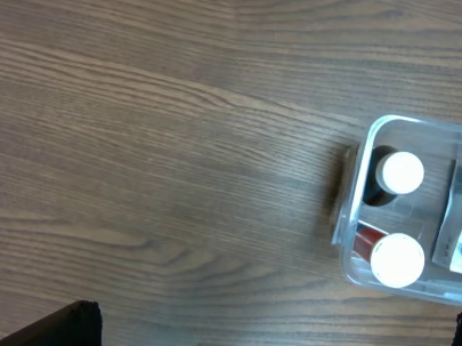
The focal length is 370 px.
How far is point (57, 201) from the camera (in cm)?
35.8
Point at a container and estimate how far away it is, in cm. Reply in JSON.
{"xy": [443, 143], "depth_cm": 30.4}
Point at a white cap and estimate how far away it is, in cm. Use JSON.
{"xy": [397, 254], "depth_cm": 23.0}
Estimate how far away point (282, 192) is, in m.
0.368
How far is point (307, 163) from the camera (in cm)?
36.9
